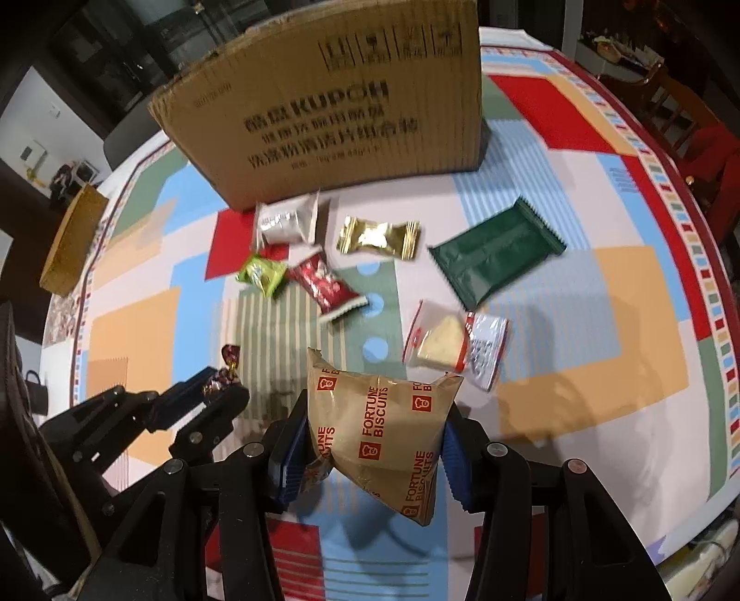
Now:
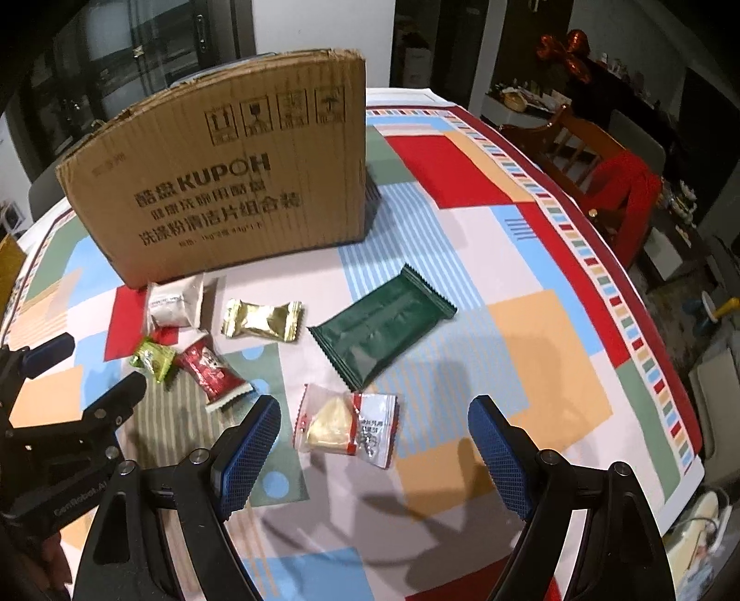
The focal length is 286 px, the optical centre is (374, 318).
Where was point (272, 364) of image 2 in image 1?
[387, 281]
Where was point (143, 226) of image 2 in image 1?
[252, 150]
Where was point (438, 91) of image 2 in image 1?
[533, 34]
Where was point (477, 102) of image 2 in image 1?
[570, 48]
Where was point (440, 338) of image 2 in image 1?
[549, 272]
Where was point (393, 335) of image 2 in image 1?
[508, 262]
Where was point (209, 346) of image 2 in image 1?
[324, 261]
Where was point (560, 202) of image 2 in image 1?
[661, 161]
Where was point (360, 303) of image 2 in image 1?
[476, 229]
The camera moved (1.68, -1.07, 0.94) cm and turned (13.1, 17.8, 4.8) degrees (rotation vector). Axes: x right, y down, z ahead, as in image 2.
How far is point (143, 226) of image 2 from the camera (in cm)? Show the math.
Match in image 1: (252, 150)
Lens distortion: too large to triangulate
Estimated depth ≈ 15.3 cm
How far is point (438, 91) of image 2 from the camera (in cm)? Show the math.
Match in image 1: (533, 34)
Lens distortion: too large to triangulate
Estimated depth ≈ 242.0 cm
